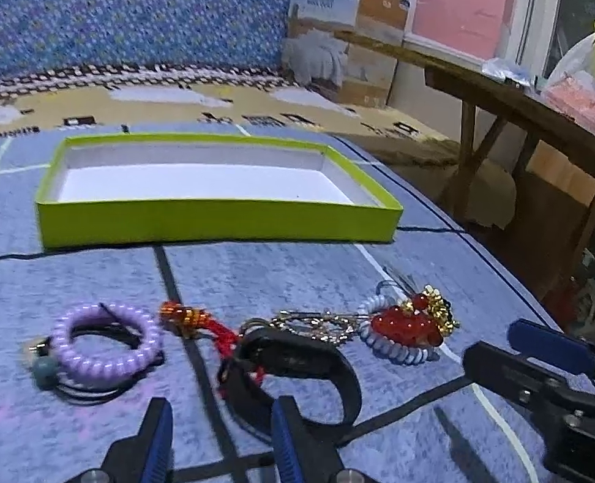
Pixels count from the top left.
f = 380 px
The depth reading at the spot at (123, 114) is 750 millimetres.
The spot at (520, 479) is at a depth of 150 millimetres.
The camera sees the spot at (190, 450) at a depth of 126 millimetres.
